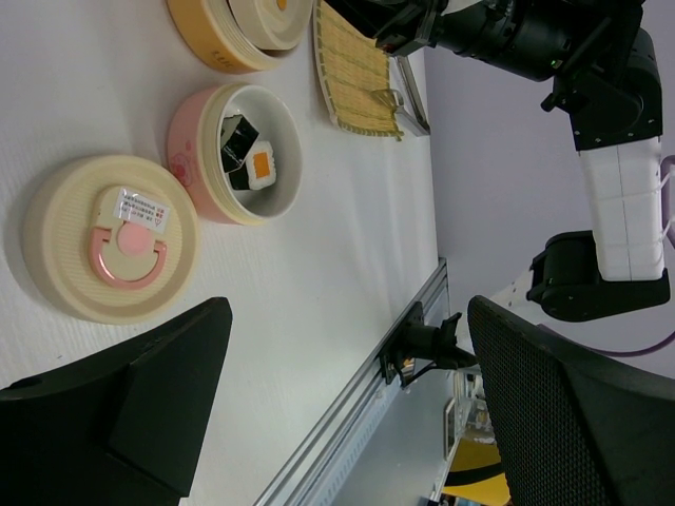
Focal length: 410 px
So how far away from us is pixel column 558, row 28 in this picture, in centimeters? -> 28
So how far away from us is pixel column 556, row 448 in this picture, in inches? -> 3
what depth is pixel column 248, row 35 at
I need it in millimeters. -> 316
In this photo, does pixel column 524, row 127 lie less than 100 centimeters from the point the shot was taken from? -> yes
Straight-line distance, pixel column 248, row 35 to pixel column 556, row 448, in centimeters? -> 33
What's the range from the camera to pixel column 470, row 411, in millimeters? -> 1249
